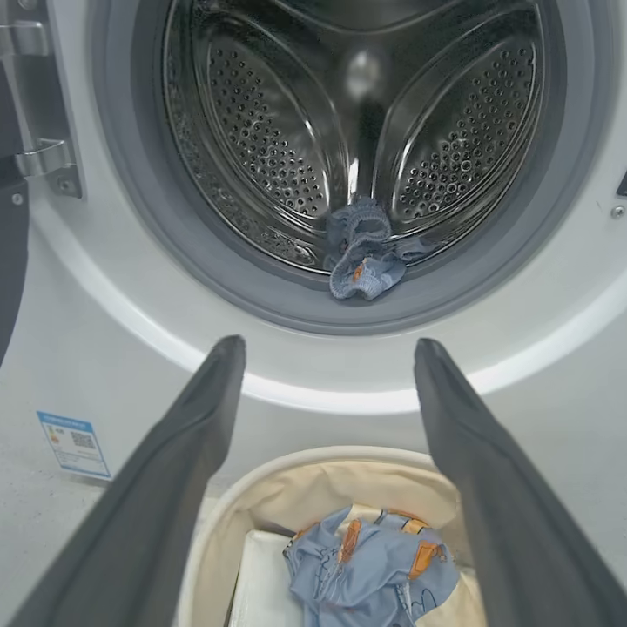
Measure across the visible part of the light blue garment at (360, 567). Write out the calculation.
Actual span ≈ 15.9 cm
Edges: (288, 567), (455, 567)
Span in the image = 455 − 288 = 167 px
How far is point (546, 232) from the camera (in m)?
0.323
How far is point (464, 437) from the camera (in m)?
0.079
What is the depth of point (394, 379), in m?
0.427
